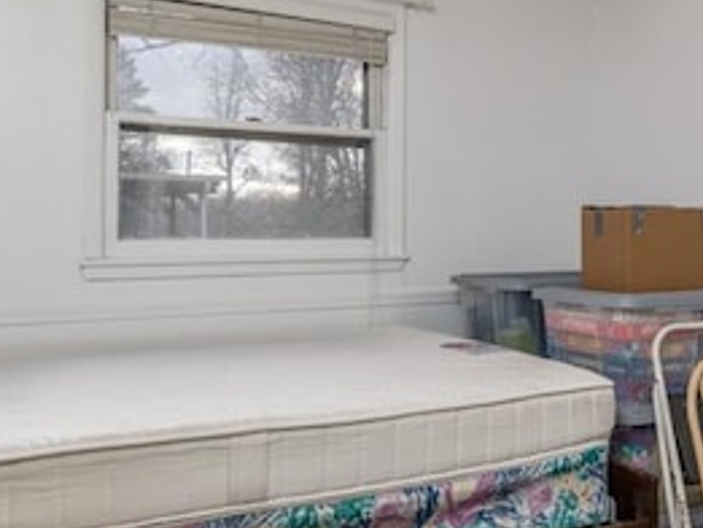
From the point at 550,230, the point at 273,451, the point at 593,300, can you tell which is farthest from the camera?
the point at 550,230

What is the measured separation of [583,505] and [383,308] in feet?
4.76

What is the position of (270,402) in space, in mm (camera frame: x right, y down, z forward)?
(-153, 288, 1848)

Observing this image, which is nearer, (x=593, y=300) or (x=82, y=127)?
(x=593, y=300)

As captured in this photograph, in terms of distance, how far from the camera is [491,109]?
3470mm

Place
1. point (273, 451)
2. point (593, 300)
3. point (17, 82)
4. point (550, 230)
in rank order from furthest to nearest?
point (550, 230)
point (17, 82)
point (593, 300)
point (273, 451)

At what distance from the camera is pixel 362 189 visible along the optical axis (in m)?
3.38

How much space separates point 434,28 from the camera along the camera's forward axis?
11.0 feet

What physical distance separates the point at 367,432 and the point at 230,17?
1.88 m

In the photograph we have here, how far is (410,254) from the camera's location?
3.36 m

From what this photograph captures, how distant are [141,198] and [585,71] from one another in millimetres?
1939

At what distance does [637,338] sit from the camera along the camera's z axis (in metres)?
2.36

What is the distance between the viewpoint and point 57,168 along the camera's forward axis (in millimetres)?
2942

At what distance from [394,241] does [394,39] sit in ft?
2.62

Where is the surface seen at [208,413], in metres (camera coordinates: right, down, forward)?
(-0.26, 0.29, 1.76)

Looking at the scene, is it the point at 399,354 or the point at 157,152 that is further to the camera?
the point at 157,152

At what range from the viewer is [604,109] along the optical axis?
355 cm

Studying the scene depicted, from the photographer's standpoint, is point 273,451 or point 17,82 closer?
point 273,451

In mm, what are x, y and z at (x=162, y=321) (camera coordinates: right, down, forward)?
(-609, 190, 3063)

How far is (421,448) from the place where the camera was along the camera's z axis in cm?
182

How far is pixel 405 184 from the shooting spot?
3331mm

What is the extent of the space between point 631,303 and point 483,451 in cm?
73

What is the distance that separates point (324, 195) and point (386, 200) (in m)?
0.24
